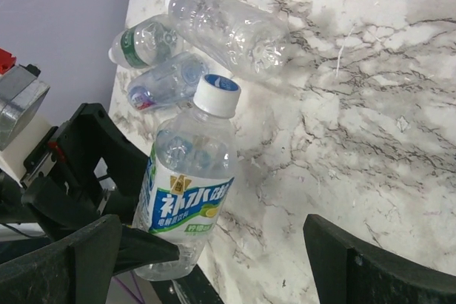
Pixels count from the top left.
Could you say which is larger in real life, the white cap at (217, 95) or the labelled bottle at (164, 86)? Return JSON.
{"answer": "labelled bottle"}

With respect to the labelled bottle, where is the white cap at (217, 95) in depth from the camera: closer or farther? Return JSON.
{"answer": "closer"}

